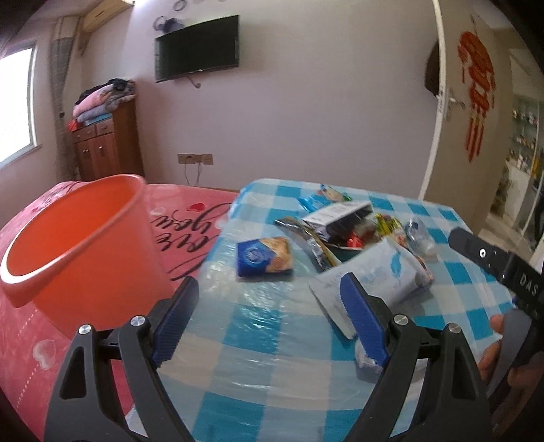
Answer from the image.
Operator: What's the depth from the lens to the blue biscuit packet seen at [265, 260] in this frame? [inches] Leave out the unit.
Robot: 10.6
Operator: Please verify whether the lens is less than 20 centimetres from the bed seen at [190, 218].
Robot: No
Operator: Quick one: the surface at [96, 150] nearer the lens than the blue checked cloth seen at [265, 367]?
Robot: No
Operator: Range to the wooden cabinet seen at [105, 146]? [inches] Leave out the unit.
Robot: 54.1
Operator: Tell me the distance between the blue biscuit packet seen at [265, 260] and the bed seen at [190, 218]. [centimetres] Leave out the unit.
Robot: 37.7
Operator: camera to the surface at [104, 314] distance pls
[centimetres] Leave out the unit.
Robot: 13.0
